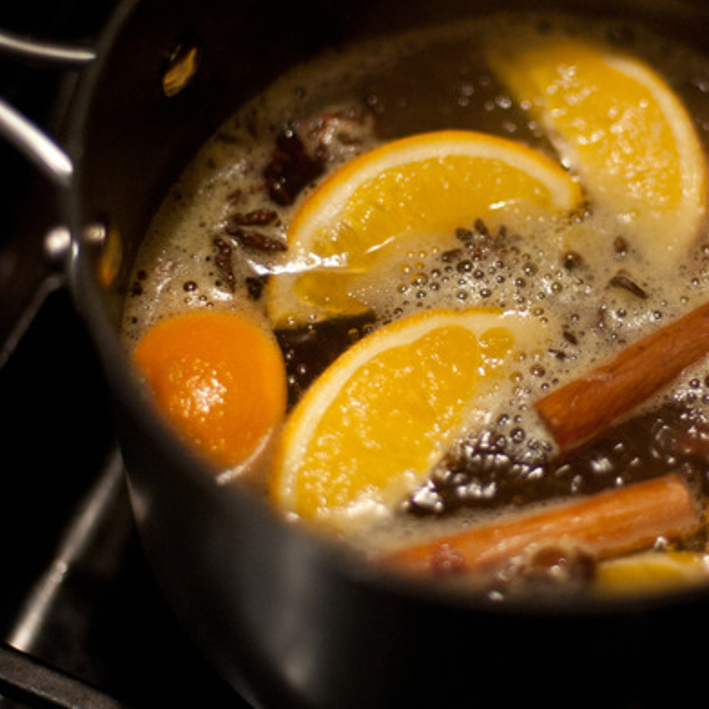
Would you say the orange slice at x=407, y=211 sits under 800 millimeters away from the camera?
Yes.
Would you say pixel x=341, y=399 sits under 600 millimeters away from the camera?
Yes.
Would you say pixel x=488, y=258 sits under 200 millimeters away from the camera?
No.
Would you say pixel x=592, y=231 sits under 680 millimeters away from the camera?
Yes.
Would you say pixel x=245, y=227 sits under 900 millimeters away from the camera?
Yes.
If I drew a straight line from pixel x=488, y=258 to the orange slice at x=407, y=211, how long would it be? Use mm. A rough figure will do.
19 millimeters.
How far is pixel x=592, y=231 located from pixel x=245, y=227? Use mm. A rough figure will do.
70 millimeters.
